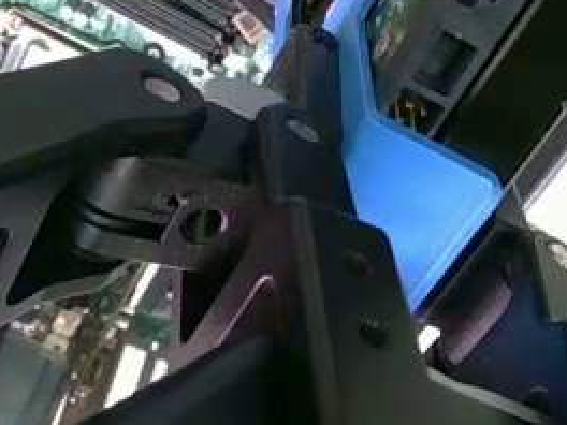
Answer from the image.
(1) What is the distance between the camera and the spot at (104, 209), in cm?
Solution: 10.4 cm
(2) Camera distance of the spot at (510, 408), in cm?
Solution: 9.5 cm
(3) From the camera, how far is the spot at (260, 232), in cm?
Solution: 10.0 cm
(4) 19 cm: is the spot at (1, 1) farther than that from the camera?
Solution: Yes
